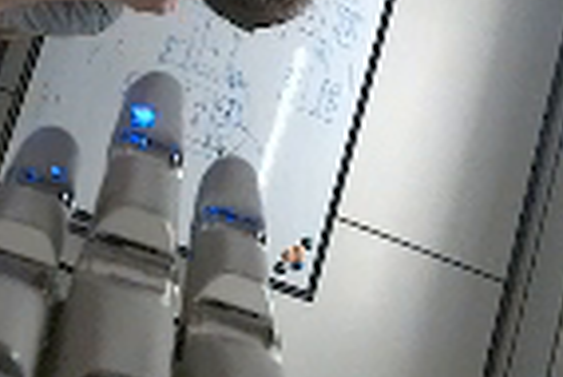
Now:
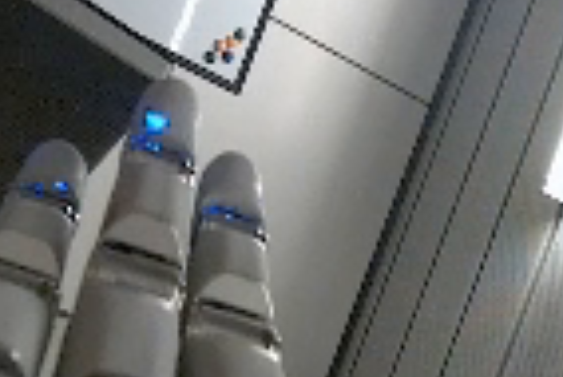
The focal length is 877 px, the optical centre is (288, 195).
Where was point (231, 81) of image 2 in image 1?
[304, 289]
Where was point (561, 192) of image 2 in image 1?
out of view
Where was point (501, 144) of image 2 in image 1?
out of view
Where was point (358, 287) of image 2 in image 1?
out of view
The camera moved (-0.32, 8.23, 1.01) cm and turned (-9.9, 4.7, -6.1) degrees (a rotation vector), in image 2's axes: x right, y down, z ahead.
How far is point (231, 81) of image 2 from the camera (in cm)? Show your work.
Same point in image 1: (304, 289)
Lens distortion: small, but non-square pixels can throw off triangulation
Depth by eye ≈ 201.7 cm
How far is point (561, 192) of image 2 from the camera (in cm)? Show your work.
Same point in image 1: out of view, so can't triangulate
Depth by eye ≈ 179.1 cm
